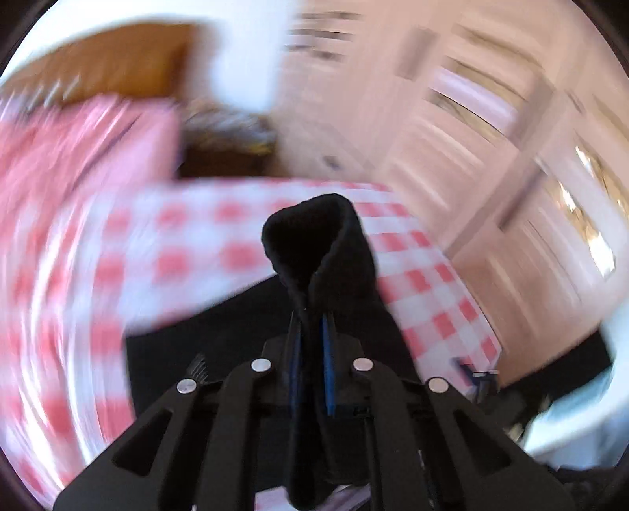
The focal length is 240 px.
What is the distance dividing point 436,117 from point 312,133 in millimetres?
686

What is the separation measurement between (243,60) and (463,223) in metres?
1.63

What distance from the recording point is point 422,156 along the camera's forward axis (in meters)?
0.61

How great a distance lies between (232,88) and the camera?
1326 millimetres

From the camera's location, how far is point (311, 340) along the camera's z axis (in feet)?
0.37

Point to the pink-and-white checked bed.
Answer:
(188, 251)

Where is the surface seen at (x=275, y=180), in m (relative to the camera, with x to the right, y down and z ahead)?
(-0.091, -0.177, 0.546)

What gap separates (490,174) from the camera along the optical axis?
44.1 cm

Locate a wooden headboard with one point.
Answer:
(110,62)

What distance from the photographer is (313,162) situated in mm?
1121

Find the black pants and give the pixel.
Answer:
[318,251]

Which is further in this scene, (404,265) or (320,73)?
(320,73)

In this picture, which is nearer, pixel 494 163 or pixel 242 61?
pixel 494 163

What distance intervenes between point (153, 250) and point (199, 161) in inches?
47.31

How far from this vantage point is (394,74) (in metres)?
0.61

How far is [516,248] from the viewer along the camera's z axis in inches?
16.15

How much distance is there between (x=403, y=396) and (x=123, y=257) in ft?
1.34

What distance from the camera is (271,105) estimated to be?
1478 millimetres

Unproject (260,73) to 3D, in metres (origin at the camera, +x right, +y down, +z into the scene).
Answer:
(-0.374, -1.274, 1.312)
